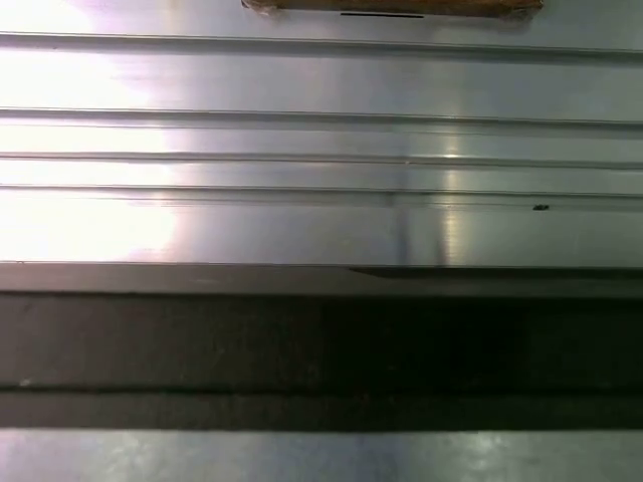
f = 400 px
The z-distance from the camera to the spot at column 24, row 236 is 21.1 centimetres.
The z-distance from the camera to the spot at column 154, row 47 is 21.0 centimetres.
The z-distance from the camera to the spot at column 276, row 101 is 21.3 centimetres.
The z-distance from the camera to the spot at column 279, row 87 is 21.3 centimetres.
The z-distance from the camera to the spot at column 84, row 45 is 20.9 centimetres.
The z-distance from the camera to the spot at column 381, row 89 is 21.5 centimetres.
